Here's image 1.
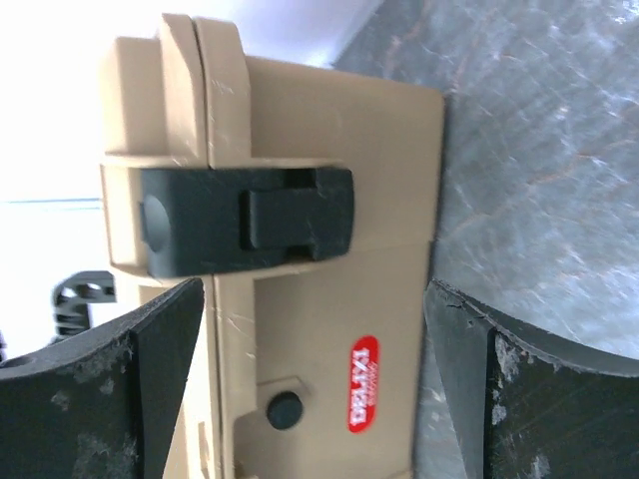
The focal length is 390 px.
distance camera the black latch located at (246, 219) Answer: ~7.4 in.
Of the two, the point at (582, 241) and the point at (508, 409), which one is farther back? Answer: The point at (582, 241).
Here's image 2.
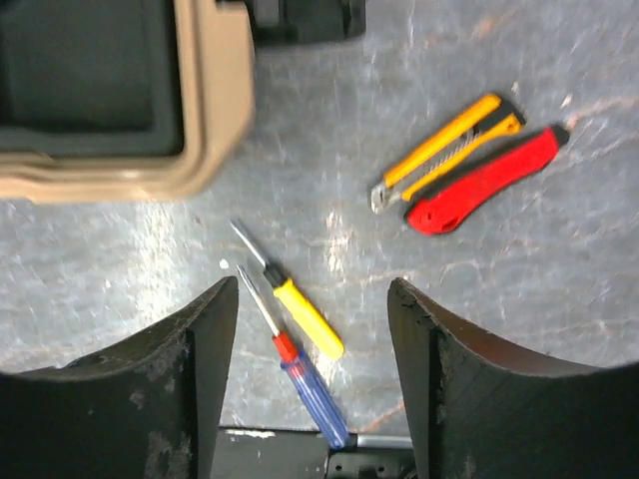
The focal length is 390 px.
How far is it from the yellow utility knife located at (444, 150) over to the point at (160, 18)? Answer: ~9.5 in.
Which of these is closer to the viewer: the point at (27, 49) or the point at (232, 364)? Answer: The point at (27, 49).
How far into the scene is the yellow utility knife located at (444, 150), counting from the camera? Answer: ~12.6 in.
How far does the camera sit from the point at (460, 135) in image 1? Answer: ~10.5 in.
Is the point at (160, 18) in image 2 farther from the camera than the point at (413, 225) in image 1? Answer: No.
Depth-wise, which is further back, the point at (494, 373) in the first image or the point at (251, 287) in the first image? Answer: The point at (251, 287) in the first image.
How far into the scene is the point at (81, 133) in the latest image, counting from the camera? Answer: ~5.8 in.
